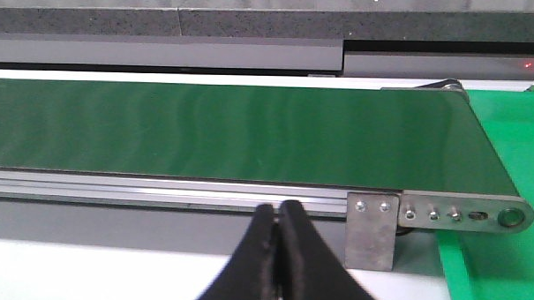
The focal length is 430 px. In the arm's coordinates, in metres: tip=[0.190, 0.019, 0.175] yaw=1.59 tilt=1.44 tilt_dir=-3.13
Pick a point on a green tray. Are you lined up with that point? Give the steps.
Green tray: pixel (507, 269)
Spot straight below the gripper: below the image
Gap right in the image ≈ 0.159 m
Gap up in the image ≈ 0.134 m
Image right, in the arm's axes = (cos(yaw), sin(yaw)) = (cos(1.59), sin(1.59)) = (-0.019, 1.000)
Image up, in the arm's axes = (-sin(yaw), cos(yaw)) = (-1.000, -0.019)
Move = gap right × image right + gap up × image up = 0.159 × (-0.019, 1.000) + 0.134 × (-1.000, -0.019) = (-0.137, 0.156) m
New position = tip + move = (0.190, 0.019) + (-0.137, 0.156) = (0.053, 0.175) m
Distance to move = √((-0.137)² + 0.156²) = 0.208 m
Lined up (within 0.02 m)? 0.208 ≥ 0.02, so no
